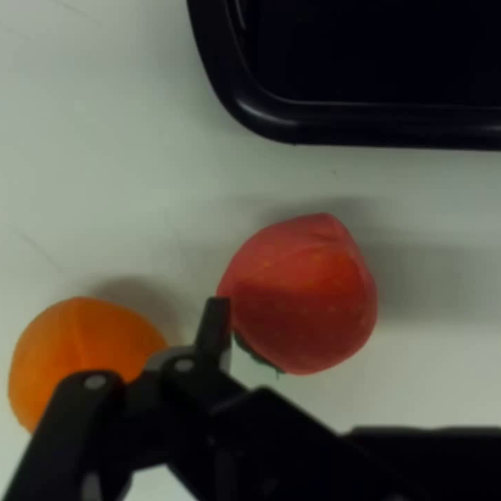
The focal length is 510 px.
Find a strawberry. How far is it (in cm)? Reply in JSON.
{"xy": [305, 291], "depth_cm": 15.9}
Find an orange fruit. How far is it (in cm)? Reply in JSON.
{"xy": [87, 348], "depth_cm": 17.4}
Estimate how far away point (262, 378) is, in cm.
20.7
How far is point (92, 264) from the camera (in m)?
0.21
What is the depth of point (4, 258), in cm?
21.6
